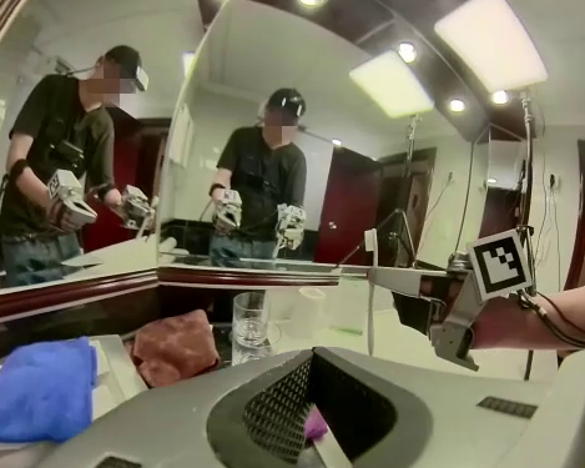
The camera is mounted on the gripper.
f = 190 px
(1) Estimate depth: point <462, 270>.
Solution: approximately 0.150 metres
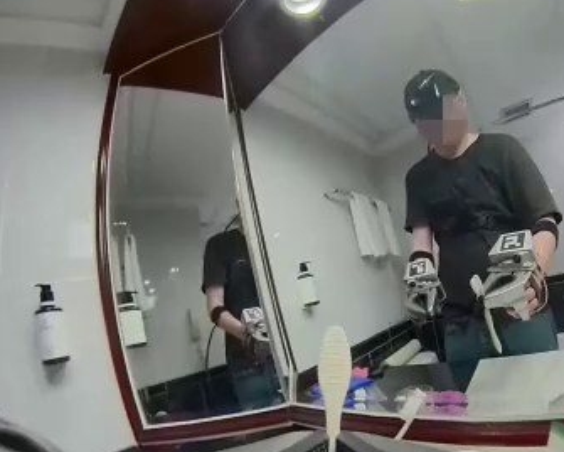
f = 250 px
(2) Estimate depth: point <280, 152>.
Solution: approximately 1.212 metres
